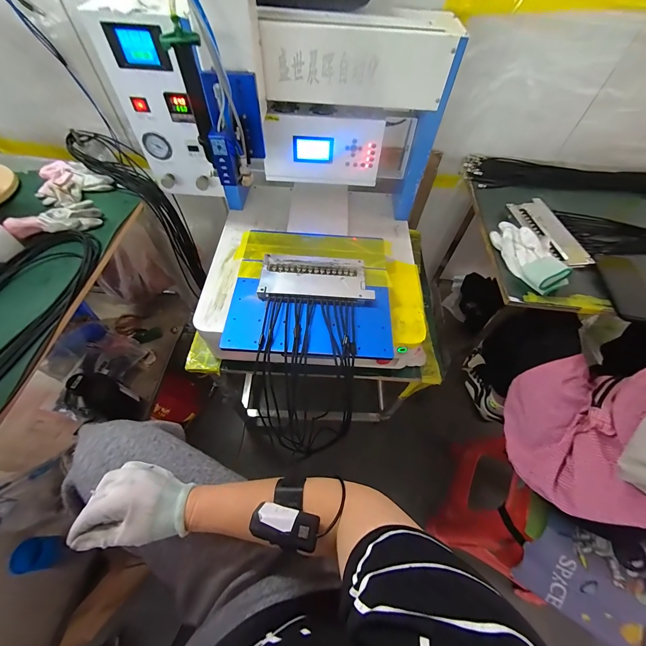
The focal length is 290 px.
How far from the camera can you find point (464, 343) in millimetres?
1061

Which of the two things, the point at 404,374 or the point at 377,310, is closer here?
the point at 377,310

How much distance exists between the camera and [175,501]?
35.9cm

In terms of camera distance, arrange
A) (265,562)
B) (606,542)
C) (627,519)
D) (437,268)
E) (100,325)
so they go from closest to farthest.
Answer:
(265,562) < (627,519) < (606,542) < (100,325) < (437,268)

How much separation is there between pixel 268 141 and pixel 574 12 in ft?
2.20

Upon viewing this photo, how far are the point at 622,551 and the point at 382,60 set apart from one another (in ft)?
3.35

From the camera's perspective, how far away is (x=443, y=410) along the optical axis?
154.2 cm

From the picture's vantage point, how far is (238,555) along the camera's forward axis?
1.294 ft

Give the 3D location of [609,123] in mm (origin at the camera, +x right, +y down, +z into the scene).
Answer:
(714, -497, 733)

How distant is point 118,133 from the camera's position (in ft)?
2.75

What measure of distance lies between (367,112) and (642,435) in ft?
2.44

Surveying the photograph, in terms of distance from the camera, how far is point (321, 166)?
0.67 meters

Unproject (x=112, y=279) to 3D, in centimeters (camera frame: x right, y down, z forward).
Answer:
(-64.5, -13.4, 90.3)

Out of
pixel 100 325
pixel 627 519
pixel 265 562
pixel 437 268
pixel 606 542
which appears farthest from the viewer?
pixel 437 268

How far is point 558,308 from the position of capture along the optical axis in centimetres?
56.2

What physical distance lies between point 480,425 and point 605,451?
47.9 cm

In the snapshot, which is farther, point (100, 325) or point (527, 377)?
point (100, 325)

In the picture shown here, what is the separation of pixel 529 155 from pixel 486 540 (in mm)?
1061

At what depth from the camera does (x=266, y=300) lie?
556 millimetres

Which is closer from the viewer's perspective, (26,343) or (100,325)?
(26,343)

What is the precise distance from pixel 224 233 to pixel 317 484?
0.59m

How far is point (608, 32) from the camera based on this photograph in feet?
2.02

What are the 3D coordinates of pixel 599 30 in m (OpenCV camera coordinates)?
(0.577, -0.611, 0.613)
